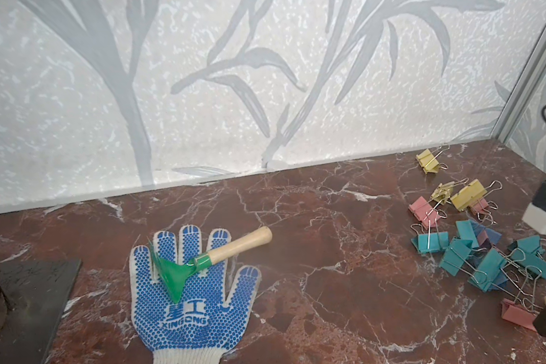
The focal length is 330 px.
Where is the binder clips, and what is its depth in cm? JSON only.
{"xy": [491, 258], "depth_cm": 44.0}
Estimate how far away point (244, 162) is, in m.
0.59
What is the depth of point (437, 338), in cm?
38.4
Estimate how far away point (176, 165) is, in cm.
54.4
